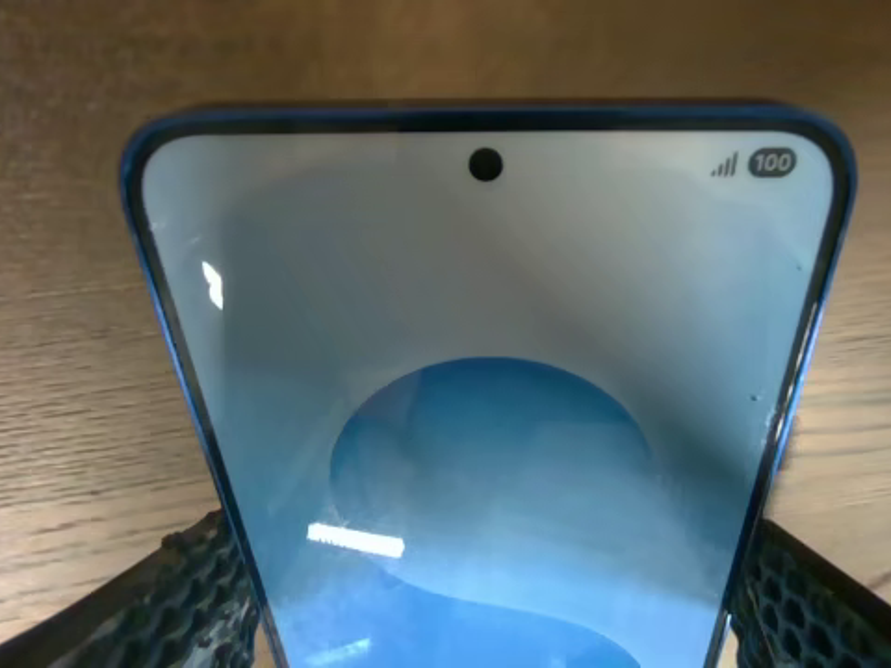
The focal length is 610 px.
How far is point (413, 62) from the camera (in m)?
0.14
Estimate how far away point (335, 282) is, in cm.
6.5
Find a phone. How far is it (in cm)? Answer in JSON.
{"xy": [489, 297], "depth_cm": 6.6}
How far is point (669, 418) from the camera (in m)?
0.07
